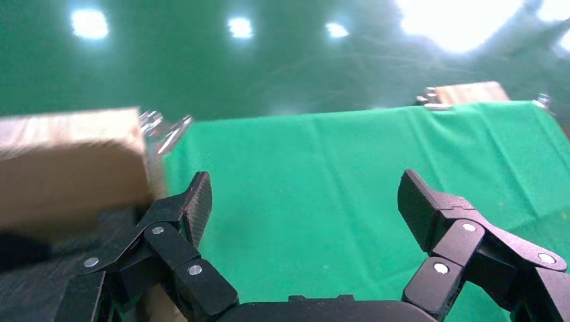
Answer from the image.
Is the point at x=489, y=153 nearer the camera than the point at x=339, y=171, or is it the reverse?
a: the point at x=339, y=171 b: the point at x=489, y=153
a
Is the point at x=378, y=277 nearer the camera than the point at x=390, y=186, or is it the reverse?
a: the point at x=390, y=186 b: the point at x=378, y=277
b
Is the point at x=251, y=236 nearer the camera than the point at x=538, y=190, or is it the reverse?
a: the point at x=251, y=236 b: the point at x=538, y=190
a
